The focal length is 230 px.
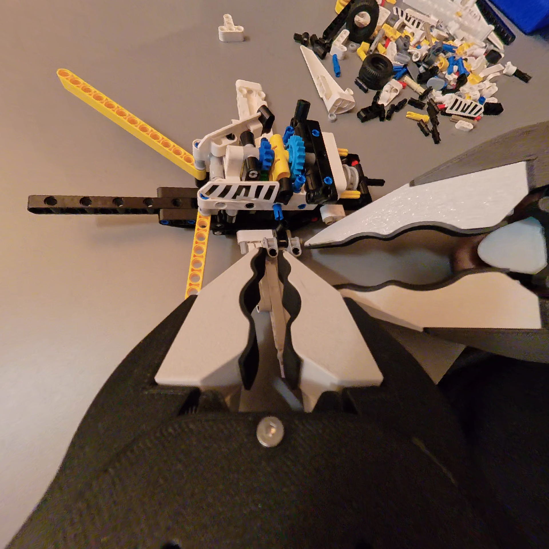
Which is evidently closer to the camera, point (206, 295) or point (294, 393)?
point (206, 295)

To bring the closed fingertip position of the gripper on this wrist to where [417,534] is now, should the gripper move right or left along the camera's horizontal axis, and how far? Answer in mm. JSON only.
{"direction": "right", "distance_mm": 23}

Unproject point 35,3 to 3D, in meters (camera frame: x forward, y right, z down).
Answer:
(0.200, -0.208, -0.236)

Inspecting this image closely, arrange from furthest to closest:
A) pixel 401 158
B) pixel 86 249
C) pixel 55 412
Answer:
pixel 401 158 > pixel 86 249 > pixel 55 412

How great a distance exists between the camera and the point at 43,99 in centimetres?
17.6

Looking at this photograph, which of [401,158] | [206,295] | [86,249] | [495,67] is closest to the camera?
[206,295]

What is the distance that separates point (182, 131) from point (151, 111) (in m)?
0.031

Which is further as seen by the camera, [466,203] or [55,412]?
[55,412]

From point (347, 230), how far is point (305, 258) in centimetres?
4.7

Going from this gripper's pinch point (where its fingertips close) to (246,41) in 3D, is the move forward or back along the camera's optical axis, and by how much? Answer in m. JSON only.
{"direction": "forward", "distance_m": 0.070}

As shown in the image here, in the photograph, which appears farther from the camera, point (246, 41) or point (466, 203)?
point (246, 41)

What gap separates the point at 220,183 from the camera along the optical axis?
113 mm

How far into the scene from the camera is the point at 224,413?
0.176ft

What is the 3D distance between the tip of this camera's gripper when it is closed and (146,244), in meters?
0.088

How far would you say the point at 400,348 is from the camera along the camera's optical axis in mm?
74

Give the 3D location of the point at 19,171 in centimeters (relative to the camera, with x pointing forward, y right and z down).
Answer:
(15.9, -17.6, -7.1)

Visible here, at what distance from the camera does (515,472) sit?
147mm

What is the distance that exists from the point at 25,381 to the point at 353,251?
219 millimetres

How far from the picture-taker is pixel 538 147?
91mm

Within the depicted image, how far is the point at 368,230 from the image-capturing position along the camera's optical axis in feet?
0.401

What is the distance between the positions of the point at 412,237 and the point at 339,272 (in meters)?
0.072

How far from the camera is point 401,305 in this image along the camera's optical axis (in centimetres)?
11.7

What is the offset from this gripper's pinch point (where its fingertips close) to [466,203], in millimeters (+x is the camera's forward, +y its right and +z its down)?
(-50, 85, -17)

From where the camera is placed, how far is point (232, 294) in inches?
3.77

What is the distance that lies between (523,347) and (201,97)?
0.876 feet

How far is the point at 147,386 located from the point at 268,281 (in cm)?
9.6

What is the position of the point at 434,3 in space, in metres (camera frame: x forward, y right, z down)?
(0.276, 0.192, -0.325)
